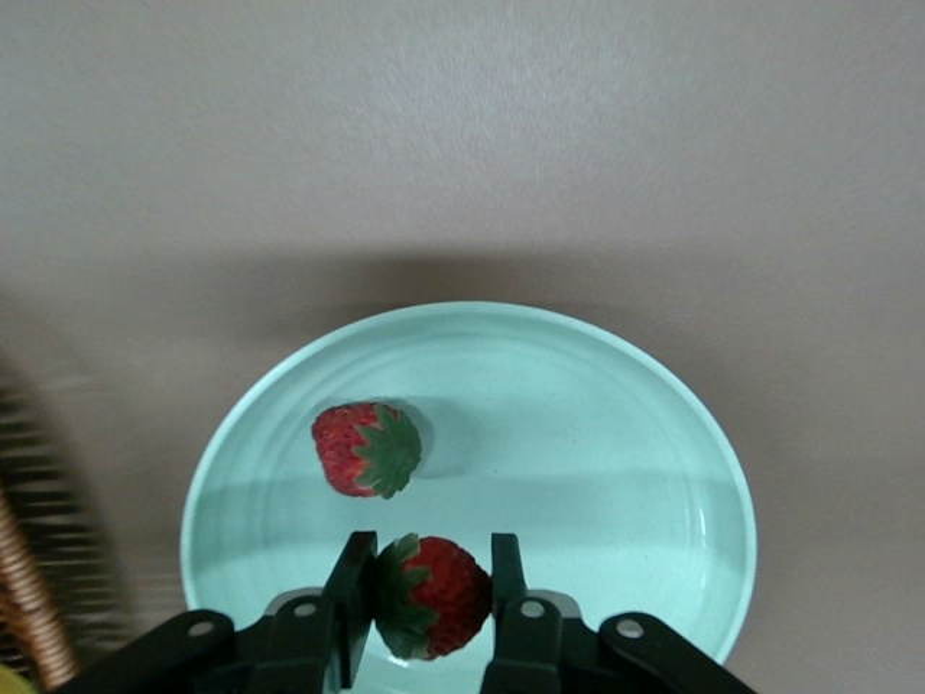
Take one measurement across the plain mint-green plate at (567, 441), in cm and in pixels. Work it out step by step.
Physical size ≈ 17.7 cm
Edge pixels: (203, 453), (747, 491)
Apparent size = √((747 - 203)² + (491 - 453)²) = 545 px
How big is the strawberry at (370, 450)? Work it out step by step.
Physical size ≈ 3.4 cm
Edge pixels: (317, 450), (421, 450)
Apparent size = 421 - 317 = 104 px
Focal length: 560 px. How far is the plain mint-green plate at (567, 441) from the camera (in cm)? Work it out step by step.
Distance = focal length × physical size / apparent size = 560 × 17.7 / 545 = 18.2 cm
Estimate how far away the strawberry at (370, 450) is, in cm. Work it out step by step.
Distance = focal length × physical size / apparent size = 560 × 3.4 / 104 = 18.3 cm
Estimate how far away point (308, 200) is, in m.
0.18
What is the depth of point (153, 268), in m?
0.19
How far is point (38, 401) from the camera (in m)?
0.20
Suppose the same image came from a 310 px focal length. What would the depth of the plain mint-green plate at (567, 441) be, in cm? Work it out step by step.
Distance = focal length × physical size / apparent size = 310 × 17.7 / 545 = 10.1 cm
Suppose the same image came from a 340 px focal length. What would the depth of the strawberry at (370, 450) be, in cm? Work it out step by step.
Distance = focal length × physical size / apparent size = 340 × 3.4 / 104 = 11.1 cm
